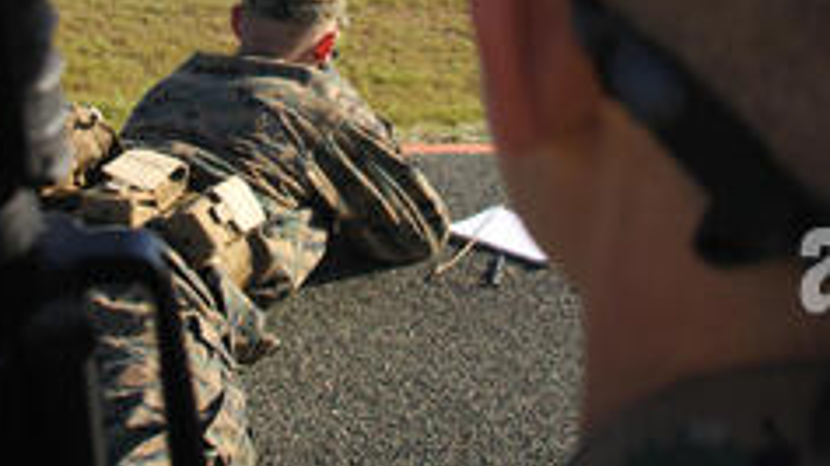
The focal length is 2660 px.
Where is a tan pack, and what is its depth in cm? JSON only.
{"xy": [218, 229], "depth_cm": 455.2}
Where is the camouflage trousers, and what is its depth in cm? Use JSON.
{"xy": [145, 408], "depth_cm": 402.0}
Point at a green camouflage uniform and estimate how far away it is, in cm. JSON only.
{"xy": [299, 204], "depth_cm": 485.7}
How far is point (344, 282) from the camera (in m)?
4.862
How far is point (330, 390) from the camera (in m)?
4.422
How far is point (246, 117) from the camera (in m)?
4.914
